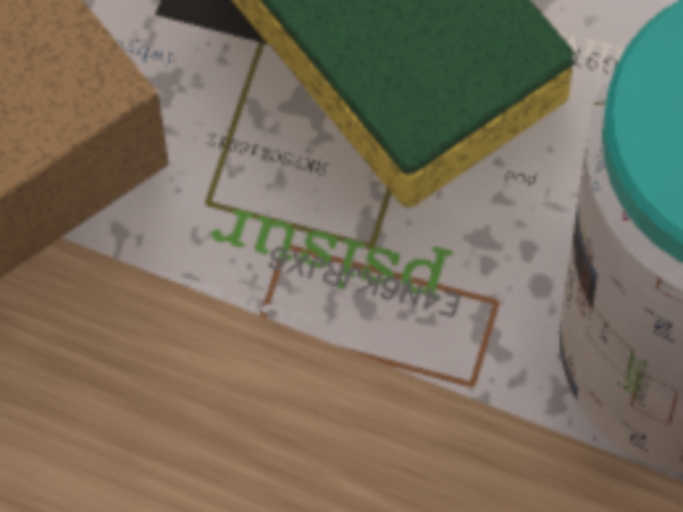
> How far is the spot at pixel [303, 198] from where the picture was taken?
around 0.922 m
> Is the spot at pixel [637, 363] at less than 1 m from the camera?
yes
> Guess how far the sponge near [395, 17] is from the lens.
around 0.911 m
